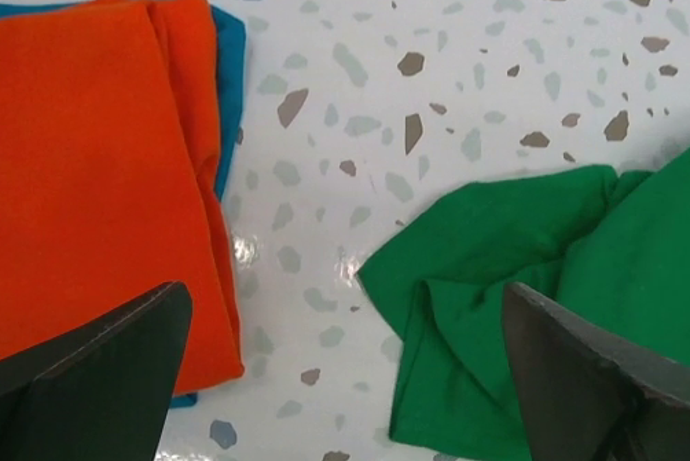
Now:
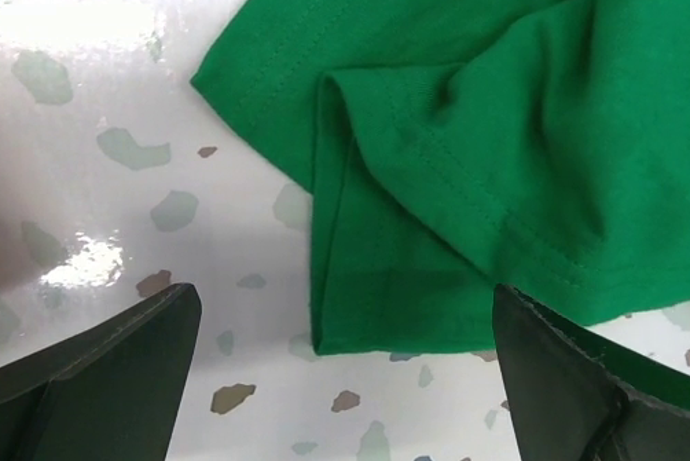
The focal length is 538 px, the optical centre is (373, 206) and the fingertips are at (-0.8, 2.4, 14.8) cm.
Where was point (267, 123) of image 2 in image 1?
[387, 299]
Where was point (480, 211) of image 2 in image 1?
[496, 362]
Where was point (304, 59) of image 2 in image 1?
[412, 270]
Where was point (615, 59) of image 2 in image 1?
[571, 291]
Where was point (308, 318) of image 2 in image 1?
[389, 417]
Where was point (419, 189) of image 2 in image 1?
[464, 345]
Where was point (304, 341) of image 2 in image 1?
[383, 433]
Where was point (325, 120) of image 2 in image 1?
[417, 303]
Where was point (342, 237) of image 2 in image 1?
[418, 368]
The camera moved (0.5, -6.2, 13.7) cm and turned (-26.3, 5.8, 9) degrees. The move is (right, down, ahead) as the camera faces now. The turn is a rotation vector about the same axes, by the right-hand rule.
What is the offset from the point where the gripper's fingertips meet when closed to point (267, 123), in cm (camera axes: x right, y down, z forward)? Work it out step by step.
In image 1: (387, 299)
Lens distortion: small
Corrected for the turn = (387, 299) rotated by (26.3, -5.8, -9) degrees = (326, 48)
Parallax in y = 48 - 123 = -75 px
Pixels from centre = 48 - 206 = -158 px
Depth = (focal length * move down - pixels from centre * move ahead) / parallax = (538 * (-6.2) - (-158) * 13.7) / (-75) = (-3335.6 - (-2164.6)) / (-75) = -1171 / (-75) = 15.6 cm
Right of the camera = (x - centre x) * depth / focal length = (267 - 373) * 15.6 / 538 = -3.1 cm
Down from the camera = (y - centre y) * depth / focal length = (123 - 206) * 15.6 / 538 = -2.4 cm
From the fingertips = (right, down, depth) - fingertips = (-3.1, -2.4, 15.6) - (-0.8, 2.4, 14.8) = (-2.3, -4.8, 0.8) cm
If I closed now, would that point be between the fingertips? no
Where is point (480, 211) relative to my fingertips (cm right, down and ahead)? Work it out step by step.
In image 1: (496, 362)
Lens distortion: small
Corrected for the turn = (496, 362) rotated by (26.3, -5.8, -9) degrees = (440, 94)
Parallax in y = 94 - 211 = -117 px
Pixels from centre = 94 - 206 = -112 px
Depth = (focal length * move down - pixels from centre * move ahead) / parallax = (538 * (-6.2) - (-112) * 13.7) / (-117) = (-3335.6 - (-1534.4)) / (-117) = -1801.2 / (-117) = 15.4 cm
Right of the camera = (x - centre x) * depth / focal length = (480 - 373) * 15.4 / 538 = 3.1 cm
Down from the camera = (y - centre y) * depth / focal length = (211 - 206) * 15.4 / 538 = 0.1 cm
From the fingertips = (right, down, depth) - fingertips = (3.1, 0.1, 15.4) - (-0.8, 2.4, 14.8) = (3.9, -2.3, 0.6) cm
If I closed now, would that point be between the fingertips? no
